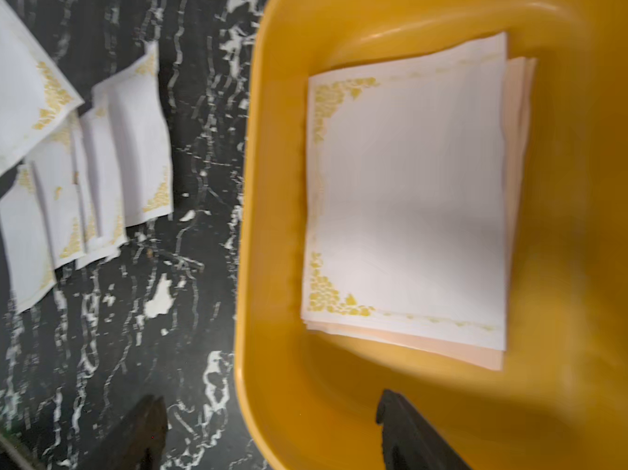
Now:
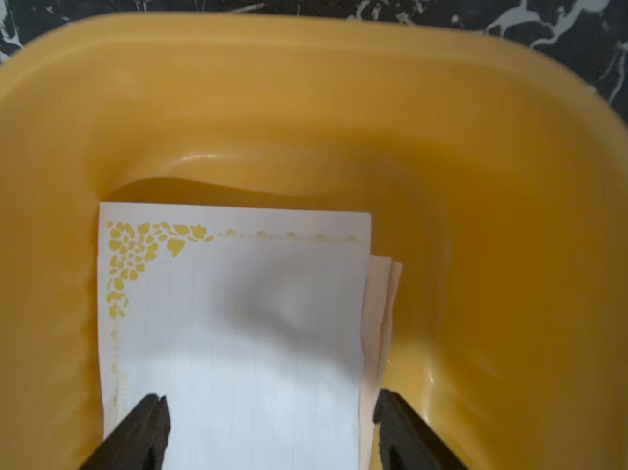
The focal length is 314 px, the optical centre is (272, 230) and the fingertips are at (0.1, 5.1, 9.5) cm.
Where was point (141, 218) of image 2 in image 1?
[333, 80]
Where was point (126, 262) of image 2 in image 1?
[324, 107]
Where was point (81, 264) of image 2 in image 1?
[300, 108]
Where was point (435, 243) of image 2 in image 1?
[574, 42]
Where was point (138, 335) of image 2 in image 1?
[333, 151]
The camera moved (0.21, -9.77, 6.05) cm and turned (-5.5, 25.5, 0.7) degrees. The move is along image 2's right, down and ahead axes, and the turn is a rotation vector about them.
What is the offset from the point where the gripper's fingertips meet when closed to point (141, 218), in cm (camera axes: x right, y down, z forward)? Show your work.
Match in image 1: (333, 80)
Lens distortion: small, but non-square pixels can throw off triangulation
Estimated depth ≈ 11.7 cm
Right of the camera = (x - centre x) * depth / focal length = (141 - 272) * 11.7 / 314 = -4.9 cm
Down from the camera = (y - centre y) * depth / focal length = (218 - 230) * 11.7 / 314 = -0.4 cm
From the fingertips = (right, down, depth) - fingertips = (-4.9, -0.4, 11.7) - (0.1, 5.1, 9.5) = (-5.0, -5.5, 2.2) cm
Between the fingers? no
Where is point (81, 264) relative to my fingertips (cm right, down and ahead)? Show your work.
Match in image 1: (300, 108)
Lens distortion: small, but non-square pixels can throw off triangulation
Estimated depth ≈ 11.1 cm
Right of the camera = (x - centre x) * depth / focal length = (81 - 272) * 11.1 / 314 = -6.8 cm
Down from the camera = (y - centre y) * depth / focal length = (264 - 230) * 11.1 / 314 = 1.2 cm
From the fingertips = (right, down, depth) - fingertips = (-6.8, 1.2, 11.1) - (0.1, 5.1, 9.5) = (-6.9, -3.9, 1.6) cm
Between the fingers? no
